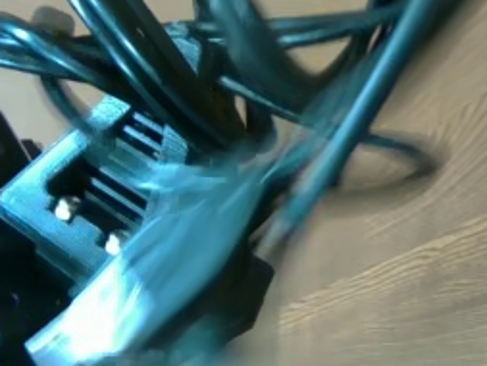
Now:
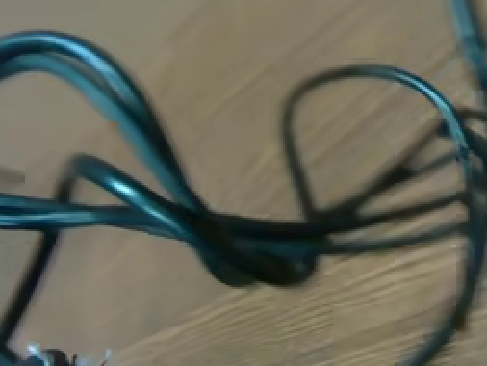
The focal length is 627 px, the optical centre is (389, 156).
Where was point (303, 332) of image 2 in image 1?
out of view
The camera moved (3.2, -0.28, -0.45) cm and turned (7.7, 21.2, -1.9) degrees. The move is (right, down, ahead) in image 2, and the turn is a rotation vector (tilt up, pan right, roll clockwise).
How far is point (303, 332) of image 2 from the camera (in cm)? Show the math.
Same point in image 1: out of view, so can't triangulate
Depth ≈ 46.9 cm
